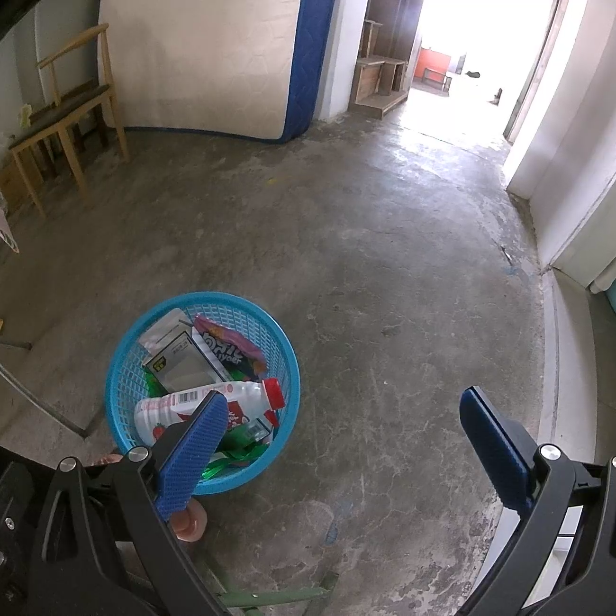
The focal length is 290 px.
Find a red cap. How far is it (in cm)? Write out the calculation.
Position in the image: (272, 388)
Opposite edges: (269, 378), (279, 409)
Apparent size = √((279 − 269)² + (409 − 378)²) = 33 px
Physical size ≈ 3.8 cm
Depth = focal length × physical size ÷ apparent size = 290 × 3.8 ÷ 33 = 33.4 cm
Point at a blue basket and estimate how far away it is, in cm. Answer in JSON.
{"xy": [125, 384], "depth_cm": 29.4}
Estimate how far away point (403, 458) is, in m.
0.445
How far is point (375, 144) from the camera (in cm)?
100.8
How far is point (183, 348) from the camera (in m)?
0.332
